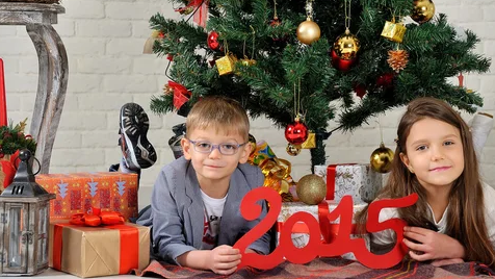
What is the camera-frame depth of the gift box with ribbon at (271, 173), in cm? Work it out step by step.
Edge pixels: (249, 155), (296, 195)
Real span across the view ≈ 18.5 cm
Span in the image = √((296 − 249)² + (195 − 155)²) = 62 px
Focal length ≈ 830 px
Depth = focal length × real span ÷ span in the image = 830 × 18.5 ÷ 62 = 247.7 cm
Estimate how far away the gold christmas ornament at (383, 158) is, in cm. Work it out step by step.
Edge pixels: (382, 143), (382, 173)
Real span across the view ≈ 9.2 cm
Span in the image = 173 − 143 = 30 px
Depth = focal length × real span ÷ span in the image = 830 × 9.2 ÷ 30 = 254.5 cm
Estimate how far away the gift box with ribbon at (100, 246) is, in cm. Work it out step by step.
Edge pixels: (49, 250), (150, 250)
Real span across the view ≈ 25.9 cm
Span in the image = 150 − 49 = 101 px
Depth = focal length × real span ÷ span in the image = 830 × 25.9 ÷ 101 = 212.8 cm
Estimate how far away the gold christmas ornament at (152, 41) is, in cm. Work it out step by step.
Edge pixels: (155, 30), (146, 54)
Real span across the view ≈ 8.5 cm
Span in the image = √((155 − 146)² + (54 − 30)²) = 26 px
Depth = focal length × real span ÷ span in the image = 830 × 8.5 ÷ 26 = 271.3 cm
